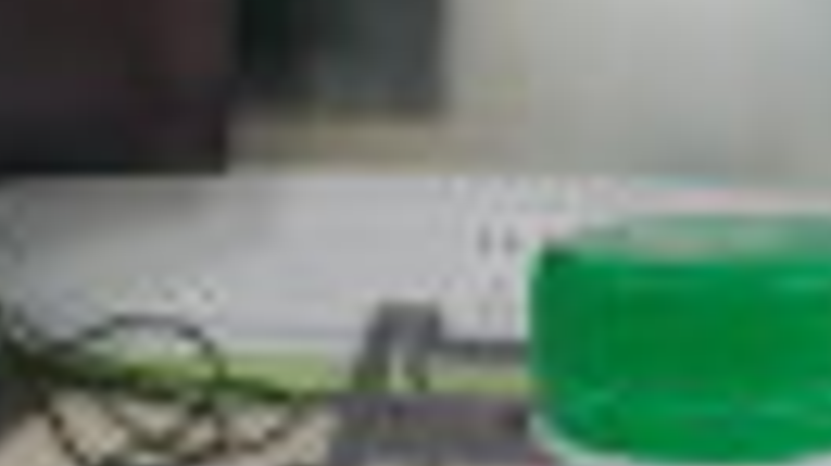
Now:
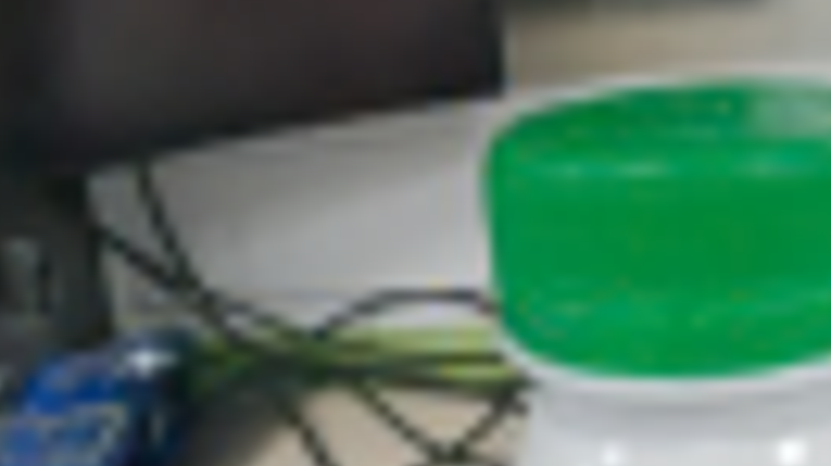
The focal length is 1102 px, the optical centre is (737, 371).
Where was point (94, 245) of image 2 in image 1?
out of view
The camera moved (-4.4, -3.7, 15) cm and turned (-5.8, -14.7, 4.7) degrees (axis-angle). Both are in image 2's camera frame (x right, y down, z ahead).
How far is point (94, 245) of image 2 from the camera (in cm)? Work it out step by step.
In image 1: out of view, so can't triangulate
Depth ≈ 50.6 cm
